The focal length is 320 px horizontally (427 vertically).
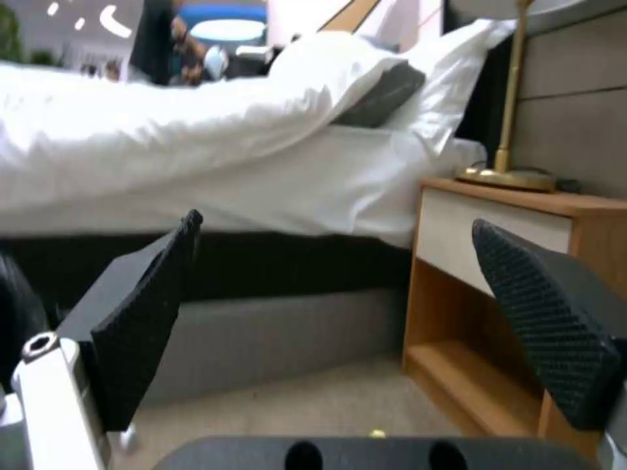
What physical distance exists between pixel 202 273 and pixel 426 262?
589 millimetres

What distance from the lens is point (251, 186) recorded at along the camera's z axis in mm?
734

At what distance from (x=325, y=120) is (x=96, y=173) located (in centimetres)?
48.6

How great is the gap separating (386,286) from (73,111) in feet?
2.621

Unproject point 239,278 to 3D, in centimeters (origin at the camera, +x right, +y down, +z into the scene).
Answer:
(-17.6, 7.9, 77.8)

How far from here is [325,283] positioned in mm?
854

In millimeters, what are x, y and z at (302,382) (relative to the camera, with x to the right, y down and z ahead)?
(-21, 272, 783)

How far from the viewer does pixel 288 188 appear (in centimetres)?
77.1

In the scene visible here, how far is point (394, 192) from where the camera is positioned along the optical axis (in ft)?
2.811

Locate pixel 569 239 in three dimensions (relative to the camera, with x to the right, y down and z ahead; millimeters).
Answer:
(425, 6, 513)

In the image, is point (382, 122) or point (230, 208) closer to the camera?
point (230, 208)

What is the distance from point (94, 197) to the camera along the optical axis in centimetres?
61.1

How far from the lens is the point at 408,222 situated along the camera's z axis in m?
0.892

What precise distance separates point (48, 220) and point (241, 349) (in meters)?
0.441

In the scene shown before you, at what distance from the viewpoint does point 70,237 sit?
0.640 metres

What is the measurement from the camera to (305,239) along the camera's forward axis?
2.689ft

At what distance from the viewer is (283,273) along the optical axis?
81.3 cm

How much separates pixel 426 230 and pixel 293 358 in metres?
0.433

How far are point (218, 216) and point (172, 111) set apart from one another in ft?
0.623
